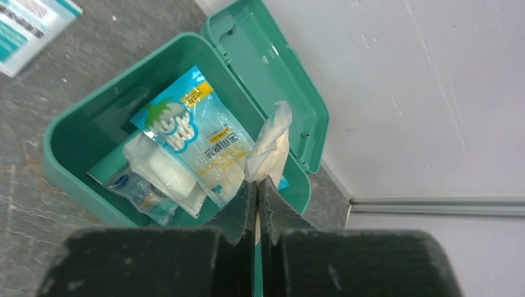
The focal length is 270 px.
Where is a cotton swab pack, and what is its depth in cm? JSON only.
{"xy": [184, 120], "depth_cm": 28.2}
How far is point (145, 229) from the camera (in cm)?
3.4
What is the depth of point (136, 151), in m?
0.284
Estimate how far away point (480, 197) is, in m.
0.468
